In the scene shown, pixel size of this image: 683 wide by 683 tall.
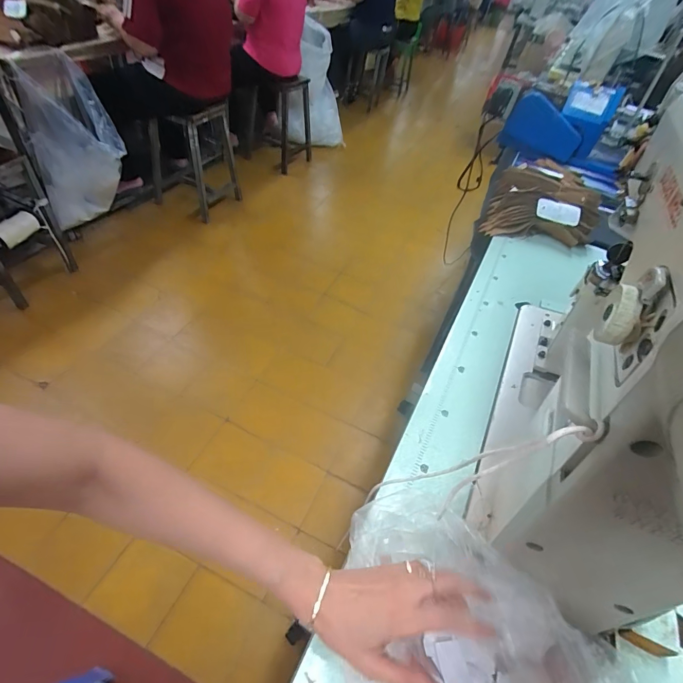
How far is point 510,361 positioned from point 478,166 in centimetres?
95.6

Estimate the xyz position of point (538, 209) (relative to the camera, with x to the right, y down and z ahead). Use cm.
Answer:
(45.7, -30.6, 86.5)

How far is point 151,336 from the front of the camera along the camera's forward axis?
1.494 metres

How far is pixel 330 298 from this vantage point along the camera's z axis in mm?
1672

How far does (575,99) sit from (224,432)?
1.505 meters

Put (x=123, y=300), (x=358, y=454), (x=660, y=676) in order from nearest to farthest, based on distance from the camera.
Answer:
(x=660, y=676), (x=358, y=454), (x=123, y=300)

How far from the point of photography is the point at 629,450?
0.700 ft

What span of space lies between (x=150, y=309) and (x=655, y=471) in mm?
1672

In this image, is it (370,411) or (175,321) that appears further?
(175,321)

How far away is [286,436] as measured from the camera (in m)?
1.288

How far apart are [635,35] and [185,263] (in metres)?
2.041

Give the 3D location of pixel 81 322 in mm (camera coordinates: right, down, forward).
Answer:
(-1033, -76, 1478)

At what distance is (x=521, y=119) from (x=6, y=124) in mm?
2422

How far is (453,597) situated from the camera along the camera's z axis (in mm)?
313

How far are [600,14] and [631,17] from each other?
0.593 ft

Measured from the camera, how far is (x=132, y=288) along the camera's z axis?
161.0 cm

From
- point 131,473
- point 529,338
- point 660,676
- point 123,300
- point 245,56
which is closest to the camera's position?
point 131,473

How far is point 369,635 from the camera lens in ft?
1.001

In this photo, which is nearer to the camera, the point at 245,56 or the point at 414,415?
the point at 414,415

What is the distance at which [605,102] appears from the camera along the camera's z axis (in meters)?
1.078

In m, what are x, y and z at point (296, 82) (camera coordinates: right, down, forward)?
(-0.202, -1.164, 1.675)

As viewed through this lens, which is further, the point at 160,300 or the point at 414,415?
the point at 160,300

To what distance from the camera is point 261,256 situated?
5.748ft
